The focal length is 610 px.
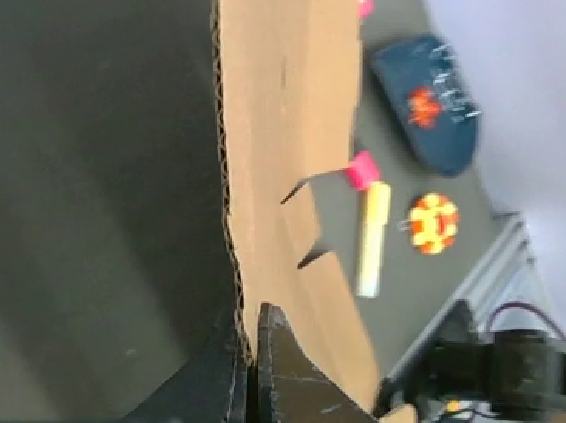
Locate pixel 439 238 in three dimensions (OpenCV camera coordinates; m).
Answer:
(0.175, 0.031, 0.686)

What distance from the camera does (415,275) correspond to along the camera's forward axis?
0.670m

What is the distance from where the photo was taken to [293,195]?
0.518m

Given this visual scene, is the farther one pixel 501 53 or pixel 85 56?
pixel 501 53

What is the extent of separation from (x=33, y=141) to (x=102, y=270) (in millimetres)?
94

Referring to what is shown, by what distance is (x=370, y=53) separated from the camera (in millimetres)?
654

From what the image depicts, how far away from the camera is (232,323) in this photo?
129 millimetres

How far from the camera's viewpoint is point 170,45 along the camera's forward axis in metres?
0.458

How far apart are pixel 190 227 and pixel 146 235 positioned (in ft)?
0.135

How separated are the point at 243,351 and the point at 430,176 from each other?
0.634 metres

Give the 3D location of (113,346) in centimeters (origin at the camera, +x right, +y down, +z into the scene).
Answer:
(-11.3, 9.0, 39.4)

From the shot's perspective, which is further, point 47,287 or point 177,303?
point 177,303

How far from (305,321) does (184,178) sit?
16.1 cm

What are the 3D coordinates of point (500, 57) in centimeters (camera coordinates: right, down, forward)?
(27.6, -19.5, 79.3)

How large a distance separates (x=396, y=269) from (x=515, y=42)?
0.345 m

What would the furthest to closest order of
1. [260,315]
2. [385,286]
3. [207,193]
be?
[385,286]
[207,193]
[260,315]

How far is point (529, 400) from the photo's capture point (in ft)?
1.819

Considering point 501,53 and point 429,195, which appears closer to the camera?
point 429,195

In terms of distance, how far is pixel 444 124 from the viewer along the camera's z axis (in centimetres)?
71.5

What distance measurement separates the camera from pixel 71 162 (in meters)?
0.388

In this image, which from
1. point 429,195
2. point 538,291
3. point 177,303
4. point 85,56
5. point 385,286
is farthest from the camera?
point 538,291

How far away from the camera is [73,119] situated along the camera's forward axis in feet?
1.287

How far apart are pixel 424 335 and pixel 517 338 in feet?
0.368
